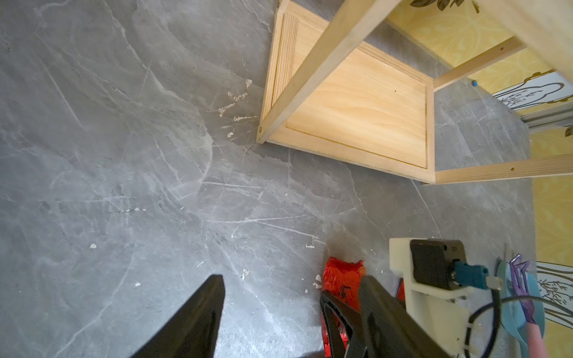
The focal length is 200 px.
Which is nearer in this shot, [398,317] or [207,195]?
[398,317]

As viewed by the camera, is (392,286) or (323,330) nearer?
(323,330)

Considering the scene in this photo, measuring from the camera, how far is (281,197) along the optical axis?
251 millimetres

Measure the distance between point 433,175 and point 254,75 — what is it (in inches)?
12.49

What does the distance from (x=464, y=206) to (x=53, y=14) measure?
2.092 ft

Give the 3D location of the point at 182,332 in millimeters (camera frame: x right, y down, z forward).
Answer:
(-33, 46, 62)

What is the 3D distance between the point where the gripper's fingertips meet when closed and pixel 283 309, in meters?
0.173

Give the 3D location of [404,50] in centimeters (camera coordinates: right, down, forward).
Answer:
(22.5, -22.3, 38.6)

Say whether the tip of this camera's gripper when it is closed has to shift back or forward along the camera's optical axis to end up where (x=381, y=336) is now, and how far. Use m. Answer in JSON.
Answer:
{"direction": "back", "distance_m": 0.020}

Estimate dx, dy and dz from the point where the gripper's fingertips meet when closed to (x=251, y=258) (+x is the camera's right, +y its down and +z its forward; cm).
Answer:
(-4.2, 4.0, 13.4)

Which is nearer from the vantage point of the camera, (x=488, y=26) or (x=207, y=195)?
(x=207, y=195)

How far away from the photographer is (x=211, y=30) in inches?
9.53

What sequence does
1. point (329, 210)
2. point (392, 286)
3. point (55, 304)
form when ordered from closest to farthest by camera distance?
point (55, 304), point (329, 210), point (392, 286)

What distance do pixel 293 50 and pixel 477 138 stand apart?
46.5 centimetres

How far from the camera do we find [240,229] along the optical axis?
0.748 feet

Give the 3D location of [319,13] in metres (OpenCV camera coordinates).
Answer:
(0.048, -0.234, 0.311)

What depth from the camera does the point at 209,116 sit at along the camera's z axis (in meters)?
0.230

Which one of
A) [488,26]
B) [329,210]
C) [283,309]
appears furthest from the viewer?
[488,26]

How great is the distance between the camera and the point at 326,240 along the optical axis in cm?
26.8

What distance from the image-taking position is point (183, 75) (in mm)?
224

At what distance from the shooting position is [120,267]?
184 millimetres

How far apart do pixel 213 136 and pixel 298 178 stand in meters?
0.115

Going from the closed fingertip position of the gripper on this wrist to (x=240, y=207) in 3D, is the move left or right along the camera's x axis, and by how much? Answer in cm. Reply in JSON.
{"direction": "left", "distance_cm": 5.5}

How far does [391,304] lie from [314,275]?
0.198 meters

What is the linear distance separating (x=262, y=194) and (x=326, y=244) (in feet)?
0.354

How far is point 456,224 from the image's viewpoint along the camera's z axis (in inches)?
14.93

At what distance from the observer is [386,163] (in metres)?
0.295
